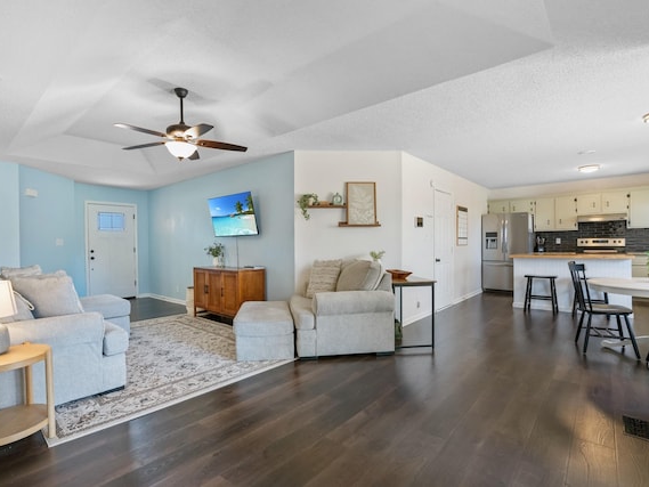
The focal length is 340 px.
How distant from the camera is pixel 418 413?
2374mm

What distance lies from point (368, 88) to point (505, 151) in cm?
282

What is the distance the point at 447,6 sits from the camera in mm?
2118

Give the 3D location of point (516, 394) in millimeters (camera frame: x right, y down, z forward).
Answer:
(1484, 1170, 2671)

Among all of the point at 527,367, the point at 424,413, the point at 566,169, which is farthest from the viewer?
the point at 566,169

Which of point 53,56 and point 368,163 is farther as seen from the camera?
point 368,163

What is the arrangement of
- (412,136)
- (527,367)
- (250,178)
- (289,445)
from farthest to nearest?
(250,178) → (412,136) → (527,367) → (289,445)

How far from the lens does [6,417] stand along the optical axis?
1.97 m

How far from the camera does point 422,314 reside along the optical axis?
5.12 meters

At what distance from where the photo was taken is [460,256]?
21.3 ft

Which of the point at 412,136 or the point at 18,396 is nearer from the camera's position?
the point at 18,396

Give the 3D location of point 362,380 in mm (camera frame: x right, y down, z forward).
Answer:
(319, 1180, 2913)

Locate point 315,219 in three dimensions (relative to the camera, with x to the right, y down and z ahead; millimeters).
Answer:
(-132, -325, 4545)

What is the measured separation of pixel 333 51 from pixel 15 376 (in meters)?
3.17

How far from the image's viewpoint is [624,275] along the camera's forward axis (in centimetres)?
525

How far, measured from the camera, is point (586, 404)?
2.52 meters

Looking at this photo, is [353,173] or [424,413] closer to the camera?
[424,413]

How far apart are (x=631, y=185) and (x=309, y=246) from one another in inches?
263

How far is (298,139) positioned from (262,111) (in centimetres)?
67

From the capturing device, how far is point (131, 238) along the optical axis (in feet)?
23.4

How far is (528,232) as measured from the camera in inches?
283

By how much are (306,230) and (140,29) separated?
2877 millimetres

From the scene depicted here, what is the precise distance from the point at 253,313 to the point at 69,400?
1.66 m
